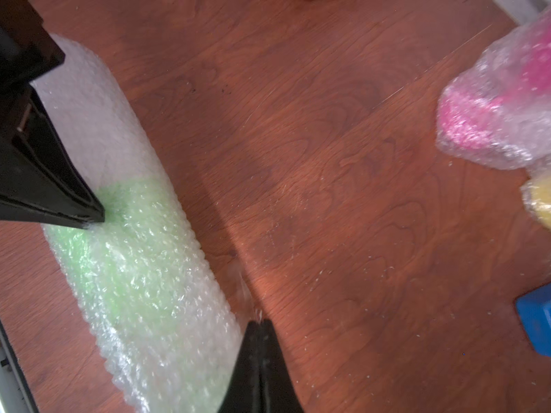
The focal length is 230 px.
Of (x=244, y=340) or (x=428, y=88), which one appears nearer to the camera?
(x=244, y=340)

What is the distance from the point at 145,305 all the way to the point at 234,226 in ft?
0.340

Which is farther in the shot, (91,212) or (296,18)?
(296,18)

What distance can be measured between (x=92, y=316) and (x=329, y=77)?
0.313 m

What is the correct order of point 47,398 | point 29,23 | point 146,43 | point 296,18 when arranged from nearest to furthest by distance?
point 29,23
point 47,398
point 146,43
point 296,18

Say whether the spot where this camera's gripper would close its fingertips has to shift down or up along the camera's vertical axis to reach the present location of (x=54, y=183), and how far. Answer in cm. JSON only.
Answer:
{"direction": "up", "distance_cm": 6.0}

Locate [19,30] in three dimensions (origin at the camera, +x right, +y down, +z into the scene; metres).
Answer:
(-0.085, -0.054, 0.071)

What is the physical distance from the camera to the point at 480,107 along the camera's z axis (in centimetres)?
25.8

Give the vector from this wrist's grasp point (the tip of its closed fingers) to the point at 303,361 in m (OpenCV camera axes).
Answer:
(0.030, 0.086, 0.125)

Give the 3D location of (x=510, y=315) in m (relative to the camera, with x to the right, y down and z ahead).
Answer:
(0.241, 0.104, 0.254)

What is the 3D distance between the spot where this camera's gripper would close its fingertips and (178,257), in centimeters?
9.8

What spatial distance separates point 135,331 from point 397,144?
0.987 feet

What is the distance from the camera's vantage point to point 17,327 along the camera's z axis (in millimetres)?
197

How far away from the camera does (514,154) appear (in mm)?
246

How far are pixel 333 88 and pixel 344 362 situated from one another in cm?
27.4

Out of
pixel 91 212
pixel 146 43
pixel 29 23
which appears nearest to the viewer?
pixel 29 23

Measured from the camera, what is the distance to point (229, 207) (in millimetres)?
237

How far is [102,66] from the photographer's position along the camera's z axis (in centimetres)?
19.4

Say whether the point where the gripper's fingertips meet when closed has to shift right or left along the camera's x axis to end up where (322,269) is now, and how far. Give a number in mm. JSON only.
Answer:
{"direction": "right", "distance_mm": 51}

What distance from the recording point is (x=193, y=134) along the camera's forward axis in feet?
0.807

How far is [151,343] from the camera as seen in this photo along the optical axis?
14.8cm

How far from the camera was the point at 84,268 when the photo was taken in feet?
0.495

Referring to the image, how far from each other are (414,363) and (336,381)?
7.9cm

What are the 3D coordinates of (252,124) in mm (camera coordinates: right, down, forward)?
(-27, -86, 256)

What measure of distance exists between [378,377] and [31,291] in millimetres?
334

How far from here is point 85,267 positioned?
151 millimetres
